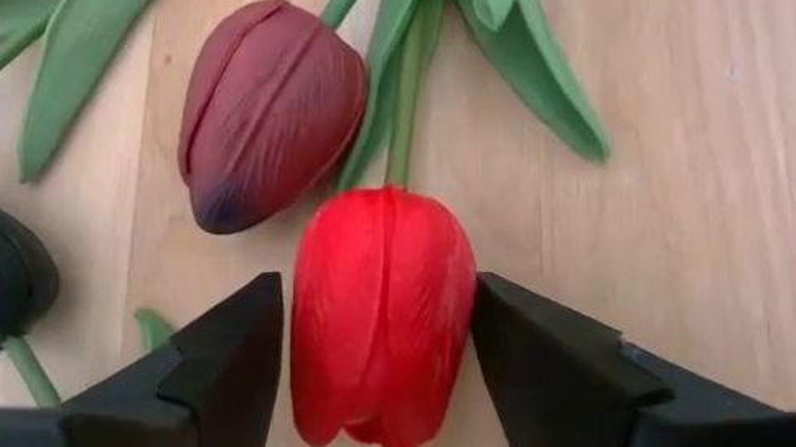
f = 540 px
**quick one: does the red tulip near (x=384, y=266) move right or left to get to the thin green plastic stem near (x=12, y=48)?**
left

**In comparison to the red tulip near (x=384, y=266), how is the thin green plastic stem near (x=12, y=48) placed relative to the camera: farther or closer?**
farther

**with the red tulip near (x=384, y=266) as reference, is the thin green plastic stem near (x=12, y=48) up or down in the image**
up

